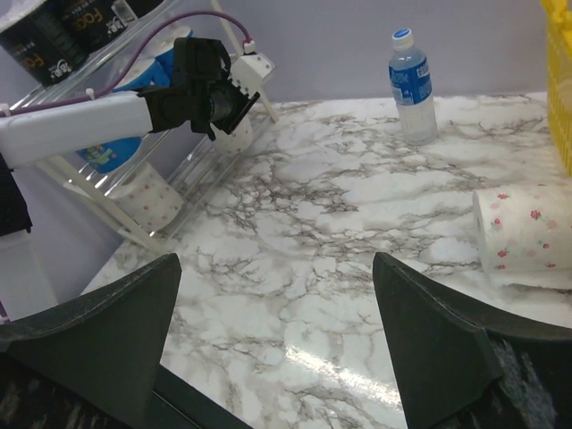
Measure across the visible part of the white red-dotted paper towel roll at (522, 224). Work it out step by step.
Actual span ~ 11.6 cm
Edge pixels: (522, 186), (522, 283)
Span in the image = 283 - 186 = 97 px
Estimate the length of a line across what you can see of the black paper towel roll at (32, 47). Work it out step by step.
Actual span ~ 9.6 cm
Edge pixels: (17, 61), (61, 23)
Span in the image = sqrt((61 - 17)**2 + (61 - 23)**2) = 58 px
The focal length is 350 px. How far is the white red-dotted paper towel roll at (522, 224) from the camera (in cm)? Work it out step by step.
Depth = focal length * actual span / span in the image = 350 * 11.6 / 97 = 41.9 cm
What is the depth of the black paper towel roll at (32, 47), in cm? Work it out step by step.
Depth = focal length * actual span / span in the image = 350 * 9.6 / 58 = 57.9 cm
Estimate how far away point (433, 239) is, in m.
0.534
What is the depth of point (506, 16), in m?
0.577
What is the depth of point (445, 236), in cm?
52.8
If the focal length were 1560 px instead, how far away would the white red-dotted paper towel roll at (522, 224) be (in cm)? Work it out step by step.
Depth = focal length * actual span / span in the image = 1560 * 11.6 / 97 = 186.6 cm
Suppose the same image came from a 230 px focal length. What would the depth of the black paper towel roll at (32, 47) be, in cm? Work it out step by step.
Depth = focal length * actual span / span in the image = 230 * 9.6 / 58 = 38.1 cm
